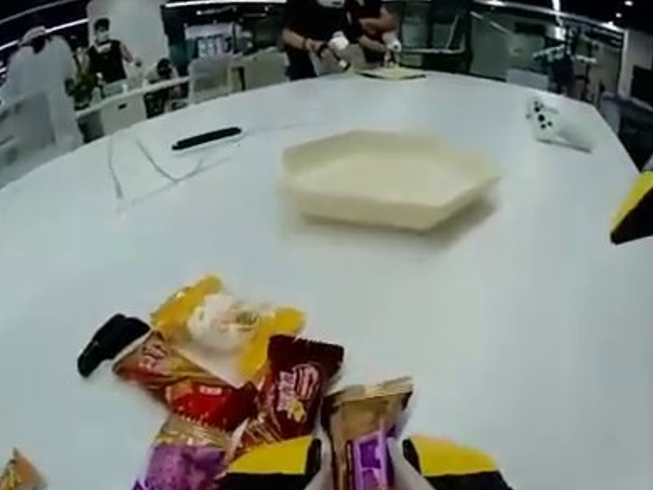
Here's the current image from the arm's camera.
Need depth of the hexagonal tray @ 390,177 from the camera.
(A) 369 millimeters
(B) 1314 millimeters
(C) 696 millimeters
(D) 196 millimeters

A

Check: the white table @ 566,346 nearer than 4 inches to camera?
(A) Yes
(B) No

B

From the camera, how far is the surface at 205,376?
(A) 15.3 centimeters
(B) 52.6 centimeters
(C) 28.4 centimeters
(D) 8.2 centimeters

A

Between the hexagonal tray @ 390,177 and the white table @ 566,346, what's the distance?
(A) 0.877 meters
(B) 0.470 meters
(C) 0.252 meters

C

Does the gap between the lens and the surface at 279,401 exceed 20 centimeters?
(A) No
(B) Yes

A

